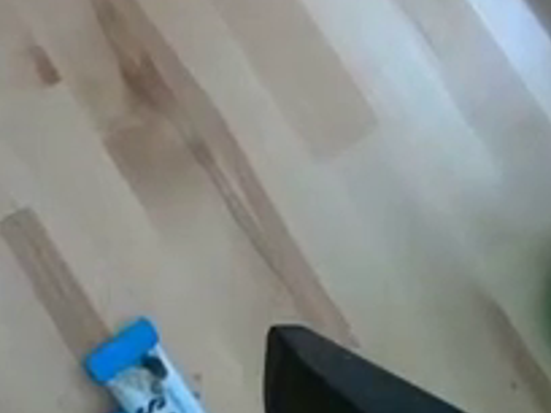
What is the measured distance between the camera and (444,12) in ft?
1.63

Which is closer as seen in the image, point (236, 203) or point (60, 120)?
point (60, 120)

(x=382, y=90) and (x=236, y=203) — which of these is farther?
(x=382, y=90)

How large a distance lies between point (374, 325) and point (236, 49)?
0.15 metres

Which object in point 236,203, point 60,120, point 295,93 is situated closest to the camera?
point 60,120

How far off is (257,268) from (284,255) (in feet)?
0.05

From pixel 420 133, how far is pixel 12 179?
209 mm

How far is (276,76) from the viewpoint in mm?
446

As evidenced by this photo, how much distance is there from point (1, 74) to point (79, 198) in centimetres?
6.8

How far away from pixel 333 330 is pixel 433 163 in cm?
10.4

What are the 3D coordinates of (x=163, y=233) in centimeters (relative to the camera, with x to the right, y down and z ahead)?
(-5.2, 1.2, 40.1)

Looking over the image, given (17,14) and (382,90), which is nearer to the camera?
(17,14)

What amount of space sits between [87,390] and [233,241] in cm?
9.8

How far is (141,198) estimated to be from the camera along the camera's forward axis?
0.40 m

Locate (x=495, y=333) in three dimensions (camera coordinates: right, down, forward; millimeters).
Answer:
(102, 62, 459)

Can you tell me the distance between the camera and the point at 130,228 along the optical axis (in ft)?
1.30

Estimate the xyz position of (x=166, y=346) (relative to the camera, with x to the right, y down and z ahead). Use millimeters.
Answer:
(-49, 62, 389)

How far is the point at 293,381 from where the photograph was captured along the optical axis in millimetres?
101

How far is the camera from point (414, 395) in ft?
0.30

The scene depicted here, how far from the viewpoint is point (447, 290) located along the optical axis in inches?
17.88

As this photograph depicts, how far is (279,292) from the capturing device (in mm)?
418

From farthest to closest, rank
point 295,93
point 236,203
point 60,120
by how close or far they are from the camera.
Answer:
1. point 295,93
2. point 236,203
3. point 60,120

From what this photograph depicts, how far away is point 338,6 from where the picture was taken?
471mm
